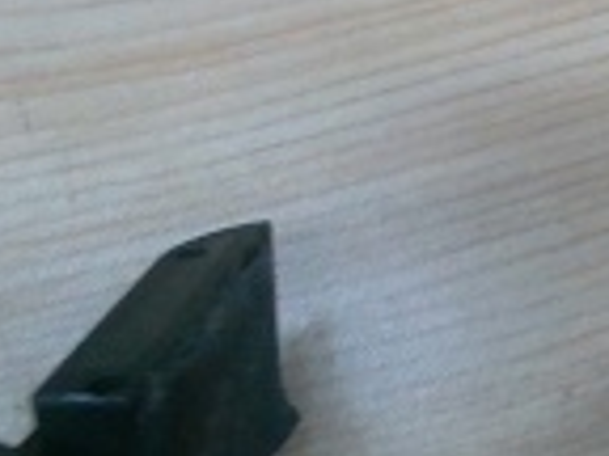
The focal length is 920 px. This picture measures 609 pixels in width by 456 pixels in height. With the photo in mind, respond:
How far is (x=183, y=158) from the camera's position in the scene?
0.125 meters

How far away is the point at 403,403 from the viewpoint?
0.105 meters

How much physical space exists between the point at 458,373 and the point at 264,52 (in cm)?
5.3

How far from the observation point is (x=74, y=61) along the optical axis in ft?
0.440

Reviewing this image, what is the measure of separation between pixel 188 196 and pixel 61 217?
16 mm

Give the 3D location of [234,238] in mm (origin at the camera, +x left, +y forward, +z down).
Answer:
(6, 91, 1)

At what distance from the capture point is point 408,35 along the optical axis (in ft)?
0.418

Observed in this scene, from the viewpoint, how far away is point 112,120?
12.9 cm

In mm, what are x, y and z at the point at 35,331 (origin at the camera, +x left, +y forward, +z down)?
(31, 117, 13)

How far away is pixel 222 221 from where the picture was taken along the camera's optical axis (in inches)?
4.71

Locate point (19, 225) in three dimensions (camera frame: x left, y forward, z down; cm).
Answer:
(3.5, 12.4, 0.0)

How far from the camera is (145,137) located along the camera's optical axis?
12.7cm

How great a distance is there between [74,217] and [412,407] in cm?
5.0

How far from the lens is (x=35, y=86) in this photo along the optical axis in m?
0.133

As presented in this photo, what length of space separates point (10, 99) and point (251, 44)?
33 millimetres

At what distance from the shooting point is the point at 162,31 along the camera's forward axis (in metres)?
0.134

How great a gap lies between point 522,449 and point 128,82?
0.072 meters

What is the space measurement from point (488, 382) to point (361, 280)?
2.0 cm
